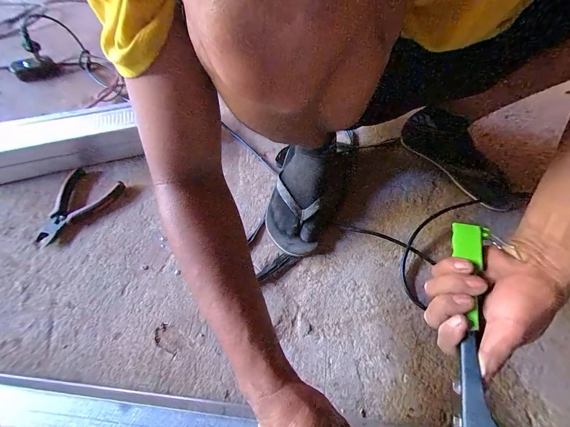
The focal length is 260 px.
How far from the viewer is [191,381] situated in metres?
0.337

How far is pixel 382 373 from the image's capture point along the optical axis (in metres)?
0.354

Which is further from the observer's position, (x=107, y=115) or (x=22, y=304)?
(x=107, y=115)

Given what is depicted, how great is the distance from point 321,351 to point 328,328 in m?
0.033

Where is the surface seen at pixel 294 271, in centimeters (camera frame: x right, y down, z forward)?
(1.5, 9.6, 42.5)

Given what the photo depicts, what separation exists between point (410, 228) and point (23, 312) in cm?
62.4

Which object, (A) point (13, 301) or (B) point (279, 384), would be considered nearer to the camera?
(B) point (279, 384)

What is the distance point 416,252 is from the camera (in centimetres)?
44.8

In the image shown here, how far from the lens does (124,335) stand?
1.182 feet

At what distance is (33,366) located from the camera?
1.102ft

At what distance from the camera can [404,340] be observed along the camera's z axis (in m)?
0.375

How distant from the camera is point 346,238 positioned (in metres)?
0.455

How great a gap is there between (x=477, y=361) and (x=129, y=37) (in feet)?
1.172

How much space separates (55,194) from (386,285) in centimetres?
60.1

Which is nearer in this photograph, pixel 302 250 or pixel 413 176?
pixel 302 250

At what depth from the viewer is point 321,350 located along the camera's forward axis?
366 millimetres

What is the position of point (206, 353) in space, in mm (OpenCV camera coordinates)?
(-108, 193, 354)

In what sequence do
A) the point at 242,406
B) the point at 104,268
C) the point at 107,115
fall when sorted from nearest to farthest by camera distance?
the point at 242,406
the point at 104,268
the point at 107,115

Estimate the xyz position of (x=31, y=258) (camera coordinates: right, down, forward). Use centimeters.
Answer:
(-40.8, 7.3, 41.4)

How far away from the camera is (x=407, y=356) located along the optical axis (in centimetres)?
36.6

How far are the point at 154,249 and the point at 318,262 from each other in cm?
27.5

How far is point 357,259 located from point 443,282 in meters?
0.193

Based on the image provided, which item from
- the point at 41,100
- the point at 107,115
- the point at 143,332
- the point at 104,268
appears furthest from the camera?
the point at 41,100
